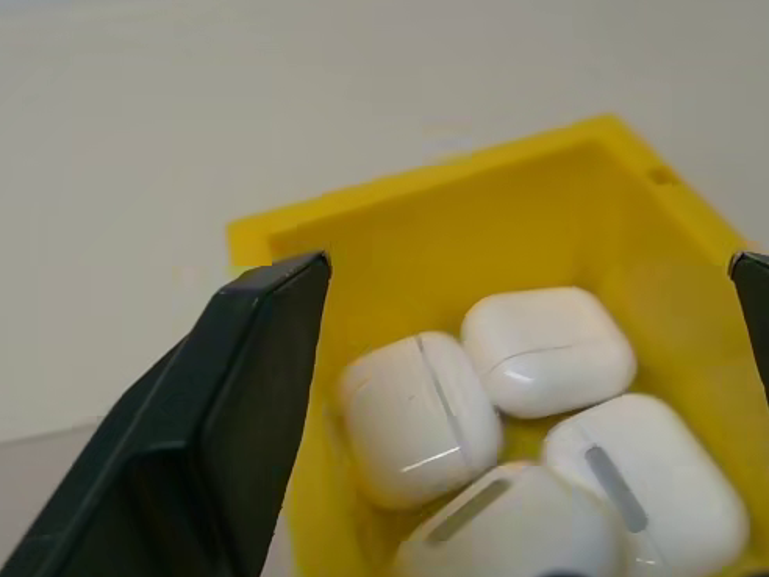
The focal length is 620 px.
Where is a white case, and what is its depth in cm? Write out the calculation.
Location: (625, 447)
Edges: (592, 408), (709, 576)
Size in pixels = √((709 − 592)² + (576 − 408)²) = 205 px
Actual size ≈ 5.0 cm
Depth = focal length × actual size ÷ size in pixels = 620 × 5.0 ÷ 205 = 15.1 cm
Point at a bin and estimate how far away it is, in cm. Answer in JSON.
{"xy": [671, 247], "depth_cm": 17.4}
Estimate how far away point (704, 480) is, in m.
0.157
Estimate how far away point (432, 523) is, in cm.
15.5
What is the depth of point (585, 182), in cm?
19.9
